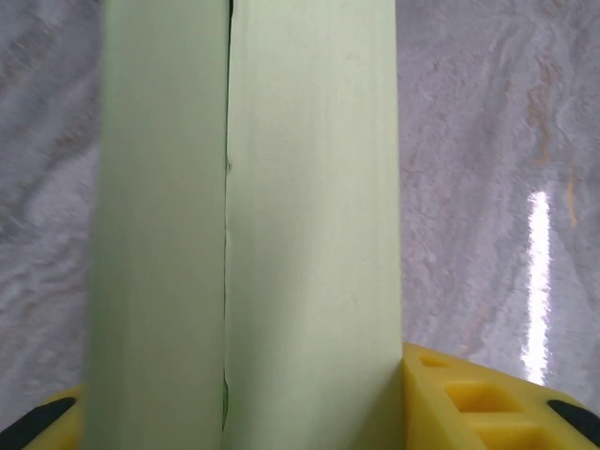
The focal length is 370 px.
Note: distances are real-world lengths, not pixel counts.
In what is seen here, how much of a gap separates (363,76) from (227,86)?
0.096 ft

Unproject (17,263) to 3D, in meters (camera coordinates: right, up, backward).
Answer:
(-0.195, -0.026, -0.247)

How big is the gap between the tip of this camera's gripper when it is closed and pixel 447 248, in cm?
14.4

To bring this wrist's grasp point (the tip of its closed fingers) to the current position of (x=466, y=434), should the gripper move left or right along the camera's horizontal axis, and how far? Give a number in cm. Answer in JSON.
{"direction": "right", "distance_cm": 2.2}

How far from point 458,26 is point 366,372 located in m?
0.262

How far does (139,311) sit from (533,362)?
0.658ft

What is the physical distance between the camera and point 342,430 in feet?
0.231

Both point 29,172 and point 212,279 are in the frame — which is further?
point 29,172

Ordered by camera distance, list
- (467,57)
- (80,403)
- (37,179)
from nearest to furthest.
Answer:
(80,403), (467,57), (37,179)

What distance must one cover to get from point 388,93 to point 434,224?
0.488ft

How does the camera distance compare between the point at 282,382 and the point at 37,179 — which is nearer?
the point at 282,382

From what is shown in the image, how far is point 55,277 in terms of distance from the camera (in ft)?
0.786

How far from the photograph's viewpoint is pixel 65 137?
27.2cm

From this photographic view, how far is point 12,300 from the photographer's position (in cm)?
23.9

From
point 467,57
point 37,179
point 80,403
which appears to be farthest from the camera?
point 37,179

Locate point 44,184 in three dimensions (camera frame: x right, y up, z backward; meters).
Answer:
(-0.188, 0.030, -0.263)

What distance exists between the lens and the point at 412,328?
0.201 metres

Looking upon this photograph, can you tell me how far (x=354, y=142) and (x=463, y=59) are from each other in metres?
0.213

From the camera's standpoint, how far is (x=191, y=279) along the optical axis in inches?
2.56

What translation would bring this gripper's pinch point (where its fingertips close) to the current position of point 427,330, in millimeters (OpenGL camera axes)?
(66, -22, -106)

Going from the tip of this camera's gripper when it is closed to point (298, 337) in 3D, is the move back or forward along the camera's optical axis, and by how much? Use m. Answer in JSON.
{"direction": "back", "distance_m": 0.023}

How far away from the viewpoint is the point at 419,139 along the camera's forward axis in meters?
0.232

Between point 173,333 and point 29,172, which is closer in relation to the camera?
point 173,333

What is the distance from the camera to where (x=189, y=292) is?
0.065 metres

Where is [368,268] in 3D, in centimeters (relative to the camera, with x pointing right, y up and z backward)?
(1.3, -0.9, -7.5)

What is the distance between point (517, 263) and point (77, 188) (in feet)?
0.944

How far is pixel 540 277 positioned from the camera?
198 millimetres
